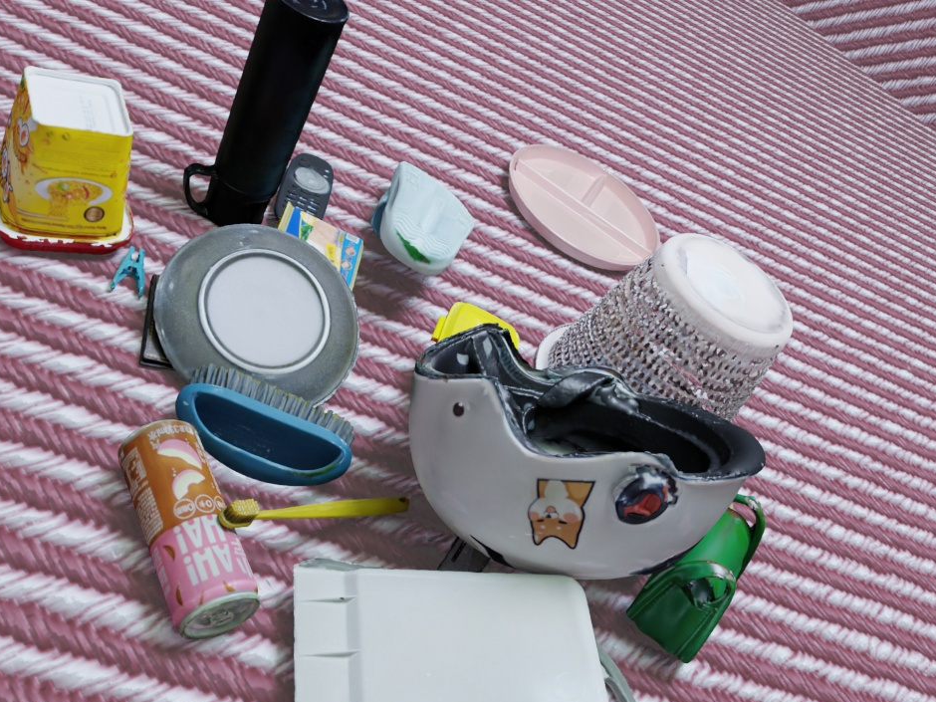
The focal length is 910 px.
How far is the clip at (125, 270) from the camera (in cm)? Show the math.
Opposite edges: (145, 250), (136, 293)
Real size across the view ≈ 3.8 cm
Apparent size = √((145 - 136)² + (293 - 250)²) = 44 px
Depth = focal length × real size / apparent size = 910 × 3.8 / 44 = 78.6 cm
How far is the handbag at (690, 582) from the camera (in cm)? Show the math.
Opposite edges: (753, 497), (656, 642)
Real size across the view ≈ 15.0 cm
Apparent size = √((753 - 656)² + (642 - 497)²) = 174 px
Depth = focal length × real size / apparent size = 910 × 15.0 / 174 = 78.4 cm
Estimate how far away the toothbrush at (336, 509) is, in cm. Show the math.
Opposite edges: (219, 515), (407, 498)
Real size across the view ≈ 14.1 cm
Apparent size = √((407 - 219)² + (515 - 498)²) = 189 px
Depth = focal length × real size / apparent size = 910 × 14.1 / 189 = 67.9 cm
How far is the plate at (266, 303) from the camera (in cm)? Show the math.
Opposite edges: (149, 312), (357, 312)
Real size across the view ≈ 17.7 cm
Apparent size = 357 - 149 = 208 px
Depth = focal length × real size / apparent size = 910 × 17.7 / 208 = 77.4 cm
